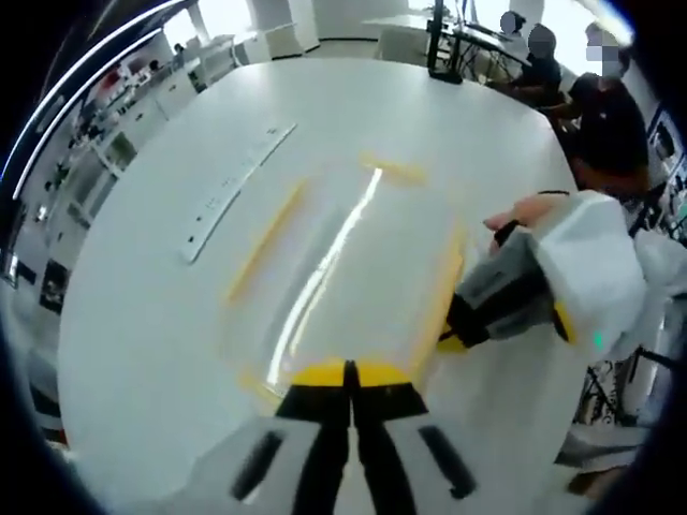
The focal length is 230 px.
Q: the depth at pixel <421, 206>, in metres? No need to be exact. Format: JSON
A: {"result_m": 0.25}
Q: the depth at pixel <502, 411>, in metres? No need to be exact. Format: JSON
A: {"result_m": 0.15}
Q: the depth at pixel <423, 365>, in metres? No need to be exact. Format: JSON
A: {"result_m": 0.18}
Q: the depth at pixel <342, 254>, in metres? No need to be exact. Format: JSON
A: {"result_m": 0.23}
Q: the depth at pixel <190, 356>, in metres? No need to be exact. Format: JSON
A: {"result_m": 0.20}
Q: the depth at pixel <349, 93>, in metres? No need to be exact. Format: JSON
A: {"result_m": 0.38}
